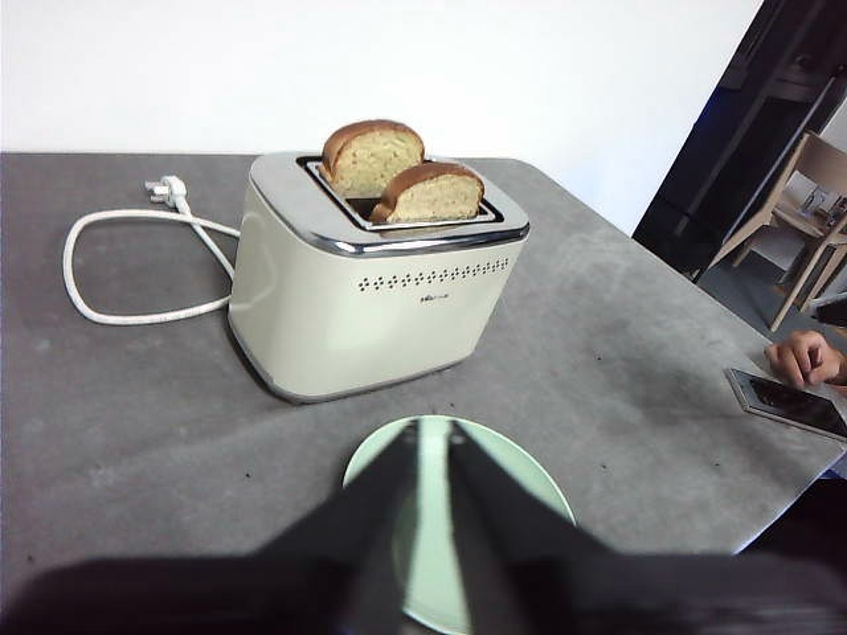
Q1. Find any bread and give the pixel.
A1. 429,197

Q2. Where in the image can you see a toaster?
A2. 371,285

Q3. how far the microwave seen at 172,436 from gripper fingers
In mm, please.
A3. I can't find the microwave in this picture.

